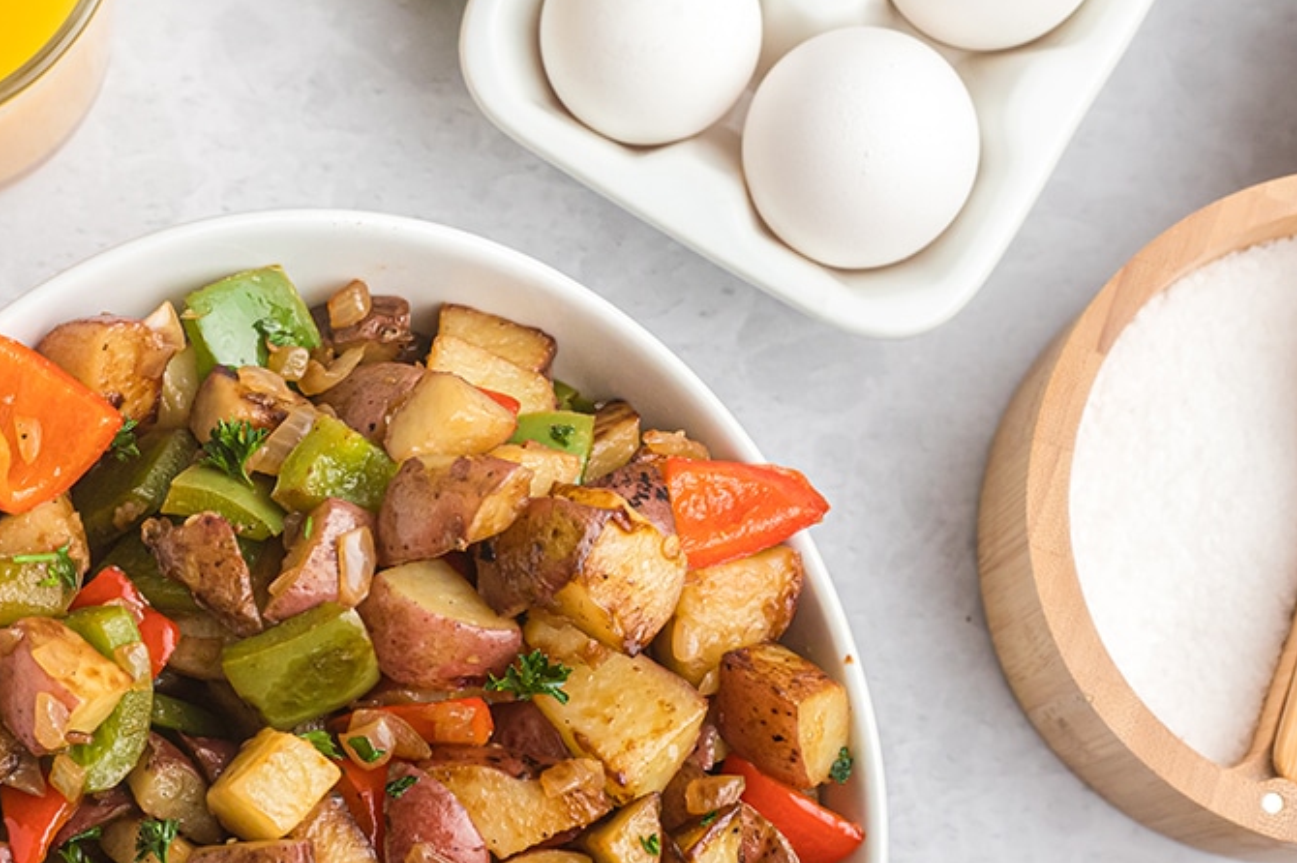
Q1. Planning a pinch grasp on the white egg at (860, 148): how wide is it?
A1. About 4.8 cm across.

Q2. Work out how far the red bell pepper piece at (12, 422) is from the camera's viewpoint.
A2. 38.1 cm from the camera.

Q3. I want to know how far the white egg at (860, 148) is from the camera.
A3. 44.1 cm.

